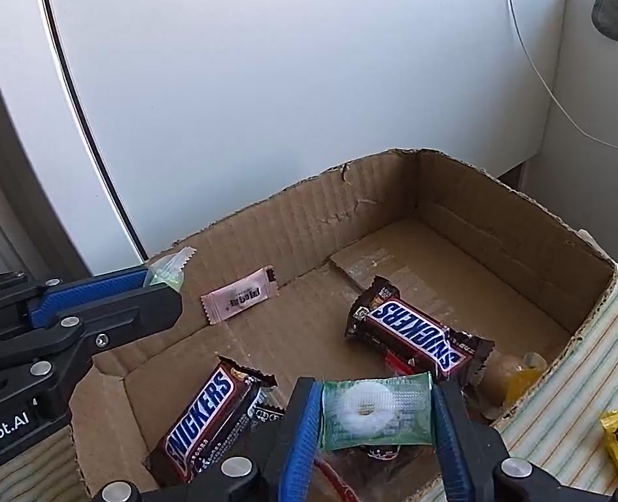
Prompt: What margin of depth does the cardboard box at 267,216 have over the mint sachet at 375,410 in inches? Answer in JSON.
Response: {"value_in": 5.2}

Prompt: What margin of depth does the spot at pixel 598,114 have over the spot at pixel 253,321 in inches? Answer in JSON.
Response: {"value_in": 8.6}

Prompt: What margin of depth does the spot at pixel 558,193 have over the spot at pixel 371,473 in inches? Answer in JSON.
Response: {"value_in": 17.0}

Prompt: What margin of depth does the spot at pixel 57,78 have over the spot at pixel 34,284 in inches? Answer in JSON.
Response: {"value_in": 1.7}

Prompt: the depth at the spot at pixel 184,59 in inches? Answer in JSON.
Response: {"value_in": 9.4}

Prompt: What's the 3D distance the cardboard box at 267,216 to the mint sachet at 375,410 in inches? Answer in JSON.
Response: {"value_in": 6.1}

